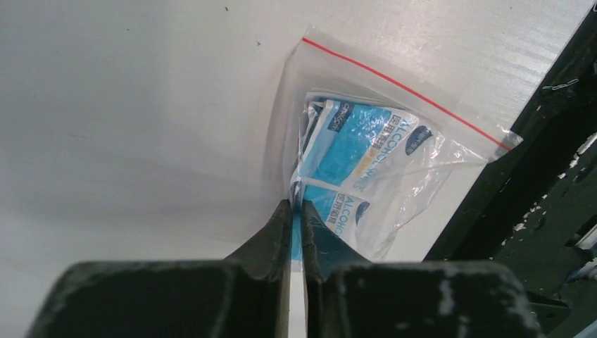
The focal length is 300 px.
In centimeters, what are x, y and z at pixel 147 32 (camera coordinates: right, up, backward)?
(-5.7, 5.1, -11.1)

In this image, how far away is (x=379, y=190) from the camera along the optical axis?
0.150m

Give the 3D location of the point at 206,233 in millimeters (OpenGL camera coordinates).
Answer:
(-51, -34, -164)

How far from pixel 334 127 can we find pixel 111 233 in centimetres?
13.0

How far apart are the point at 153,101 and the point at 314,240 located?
8.8cm

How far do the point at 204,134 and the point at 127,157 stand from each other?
0.038m

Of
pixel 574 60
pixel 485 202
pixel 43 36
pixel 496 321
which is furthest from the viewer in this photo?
pixel 485 202

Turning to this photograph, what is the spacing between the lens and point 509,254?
0.609ft

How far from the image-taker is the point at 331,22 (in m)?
0.113

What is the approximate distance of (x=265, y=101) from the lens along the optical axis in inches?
5.03

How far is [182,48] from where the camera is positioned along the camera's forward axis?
115mm

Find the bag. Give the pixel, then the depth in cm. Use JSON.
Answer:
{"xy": [384, 141], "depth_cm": 13.2}

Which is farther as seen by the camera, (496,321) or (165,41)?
(165,41)

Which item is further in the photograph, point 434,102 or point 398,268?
point 434,102

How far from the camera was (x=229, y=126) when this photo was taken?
13.3 cm

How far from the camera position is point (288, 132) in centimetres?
13.5

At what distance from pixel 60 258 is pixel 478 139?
0.748 ft

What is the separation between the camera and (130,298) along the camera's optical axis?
0.105ft
